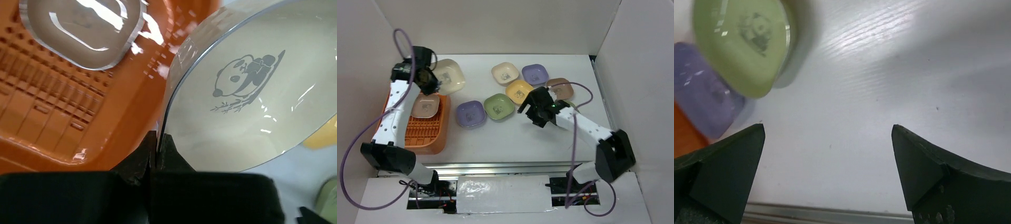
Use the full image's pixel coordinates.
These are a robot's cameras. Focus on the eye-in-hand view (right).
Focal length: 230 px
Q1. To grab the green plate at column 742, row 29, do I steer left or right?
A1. Left.

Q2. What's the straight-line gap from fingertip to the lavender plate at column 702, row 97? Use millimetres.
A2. 343 mm.

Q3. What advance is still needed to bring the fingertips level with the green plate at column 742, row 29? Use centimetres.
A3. 18.0 cm.

